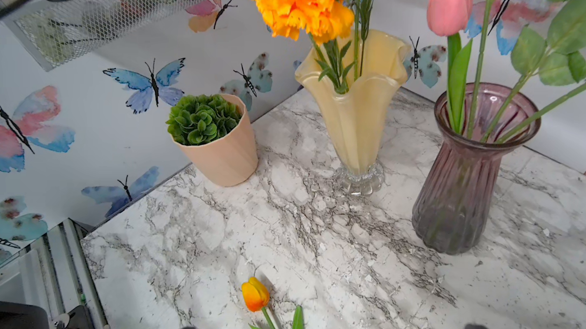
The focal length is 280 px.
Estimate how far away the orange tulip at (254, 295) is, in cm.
37.0
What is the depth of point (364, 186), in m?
0.493
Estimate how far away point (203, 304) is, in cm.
41.9
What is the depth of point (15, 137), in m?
0.446
